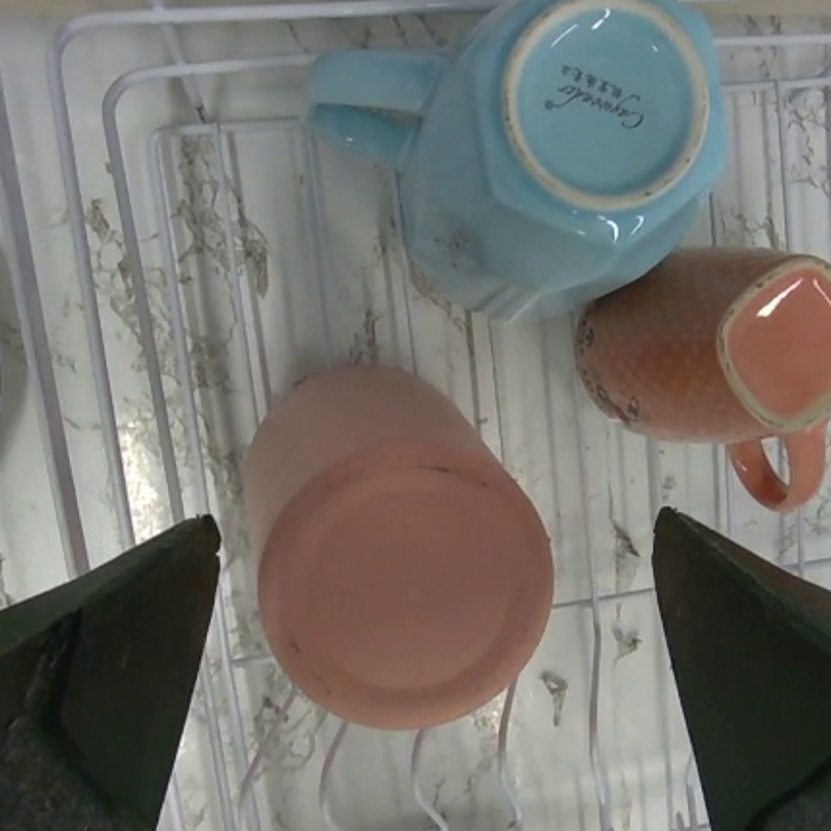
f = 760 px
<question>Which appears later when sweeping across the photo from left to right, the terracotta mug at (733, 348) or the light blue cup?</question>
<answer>the terracotta mug</answer>
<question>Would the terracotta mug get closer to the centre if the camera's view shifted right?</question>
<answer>yes</answer>
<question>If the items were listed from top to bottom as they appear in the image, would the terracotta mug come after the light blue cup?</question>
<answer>yes</answer>
